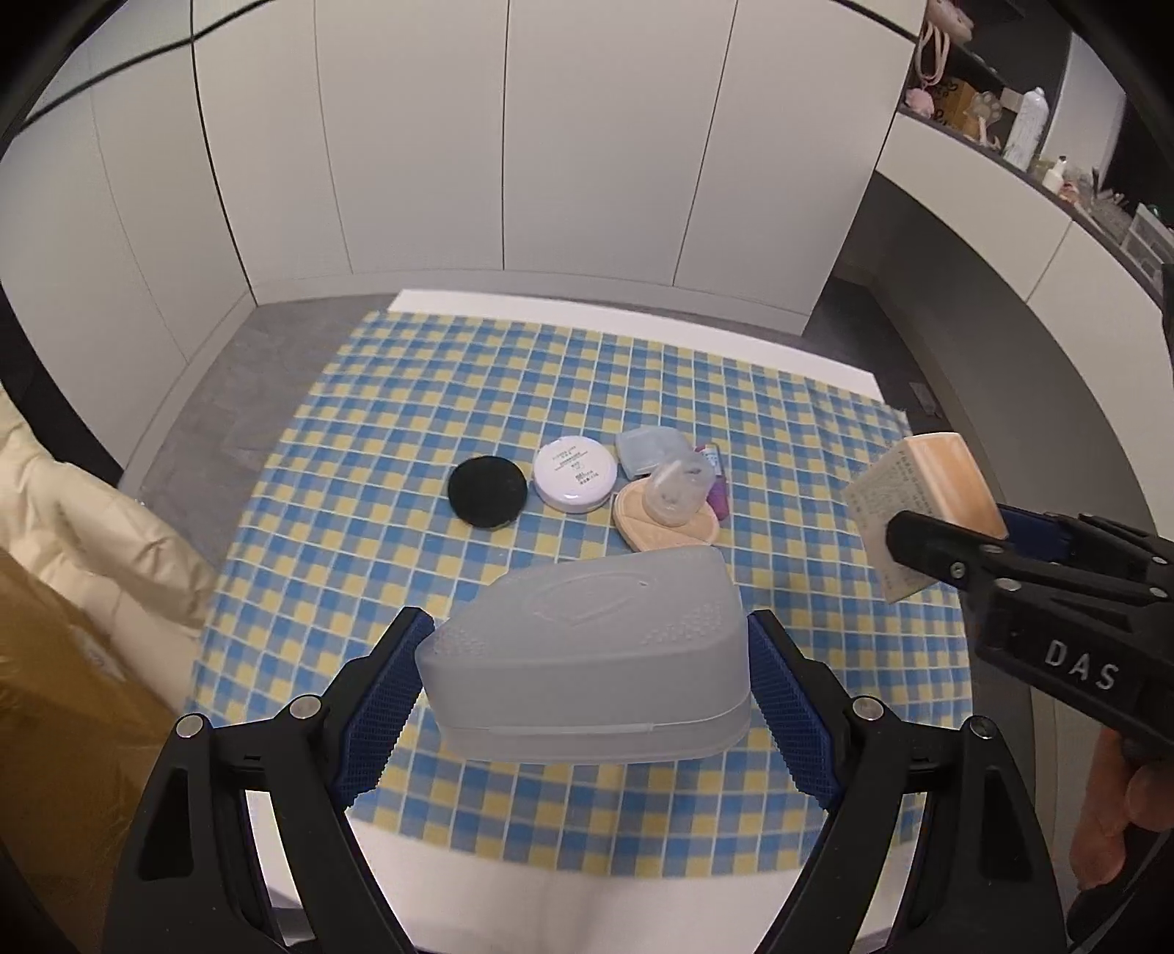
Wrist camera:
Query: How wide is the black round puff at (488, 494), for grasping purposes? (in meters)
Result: About 0.054 m
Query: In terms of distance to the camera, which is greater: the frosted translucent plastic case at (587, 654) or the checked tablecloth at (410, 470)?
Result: The checked tablecloth
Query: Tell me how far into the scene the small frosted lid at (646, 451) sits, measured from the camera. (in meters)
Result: About 0.315 m
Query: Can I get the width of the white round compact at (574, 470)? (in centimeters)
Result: About 5.7 cm
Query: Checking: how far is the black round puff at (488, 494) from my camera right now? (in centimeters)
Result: About 29.2 cm
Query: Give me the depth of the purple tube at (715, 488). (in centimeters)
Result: About 30.3 cm
